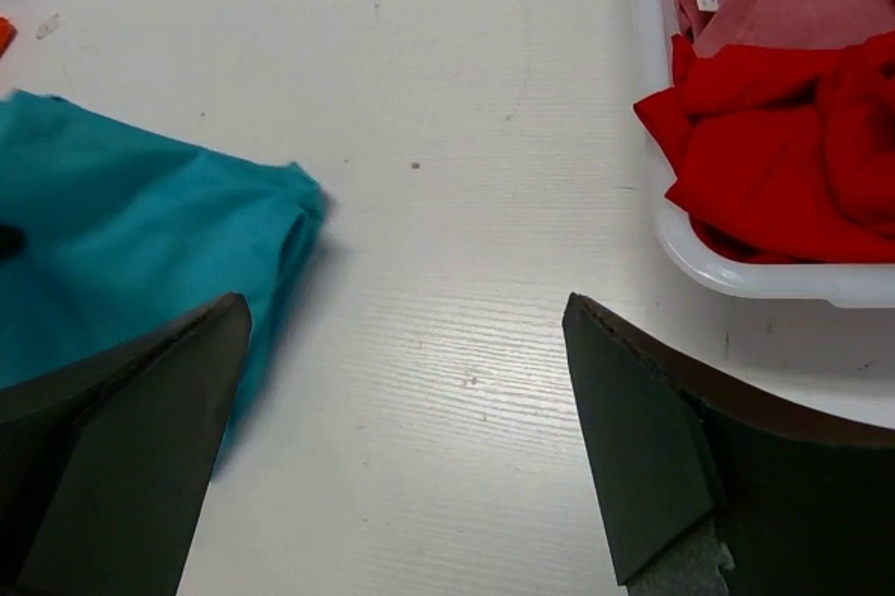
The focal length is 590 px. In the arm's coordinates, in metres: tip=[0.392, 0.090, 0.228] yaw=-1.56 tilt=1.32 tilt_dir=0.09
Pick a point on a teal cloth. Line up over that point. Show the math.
Teal cloth: at (144, 224)
Where the gripper would land: (525, 422)
Offset right in the image ≈ -0.219 m
Offset up in the image ≈ 0.113 m
Image right, in the arm's axes = (cos(yaw), sin(yaw)) = (cos(-1.56), sin(-1.56)) = (0.011, -1.000)
Image up, in the arm's axes = (-sin(yaw), cos(yaw)) = (1.000, 0.011)
Move = offset right × image right + offset up × image up = -0.219 × (0.011, -1.000) + 0.113 × (1.000, 0.011) = (0.111, 0.220) m
New position = tip + move = (0.392, 0.090) + (0.111, 0.220) = (0.503, 0.310) m
Length of the move = √(0.111² + 0.220²) = 0.246 m
Already lined up (within 0.02 m)? 0.246 ≥ 0.02, so no
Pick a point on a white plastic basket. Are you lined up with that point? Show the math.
White plastic basket: at (852, 287)
Where the gripper would land: (525, 422)
Offset right in the image ≈ 0.139 m
Offset up in the image ≈ 0.030 m
Image right, in the arm's axes = (cos(yaw), sin(yaw)) = (cos(-1.56), sin(-1.56)) = (0.011, -1.000)
Image up, in the arm's axes = (-sin(yaw), cos(yaw)) = (1.000, 0.011)
Move = offset right × image right + offset up × image up = 0.139 × (0.011, -1.000) + 0.030 × (1.000, 0.011) = (0.032, -0.139) m
New position = tip + move = (0.392, 0.090) + (0.032, -0.139) = (0.424, -0.049) m
Length of the move = √(0.032² + (-0.139)²) = 0.143 m
Lined up (within 0.02 m)? 0.143 ≥ 0.02, so no
